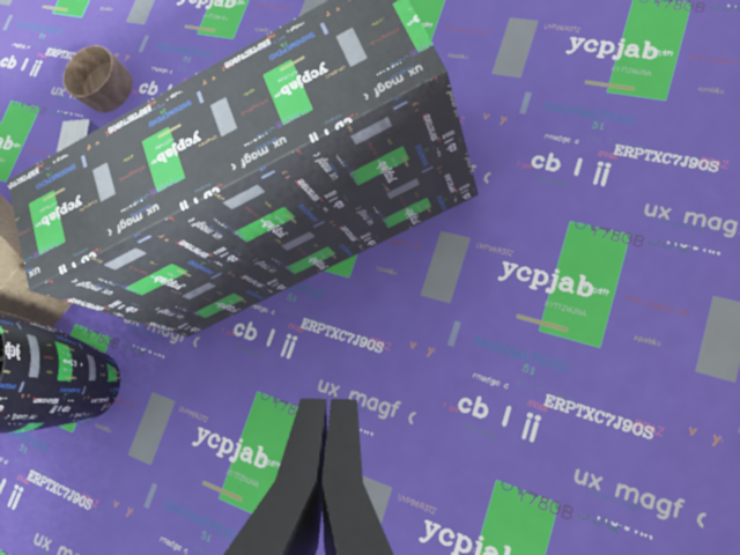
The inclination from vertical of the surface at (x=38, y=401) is 4 degrees.
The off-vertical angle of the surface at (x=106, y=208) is 90 degrees.
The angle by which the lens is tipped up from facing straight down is 22 degrees.
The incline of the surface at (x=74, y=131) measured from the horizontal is 0 degrees.
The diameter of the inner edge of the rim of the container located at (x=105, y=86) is 50 millimetres.
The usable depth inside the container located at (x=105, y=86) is 23 millimetres.
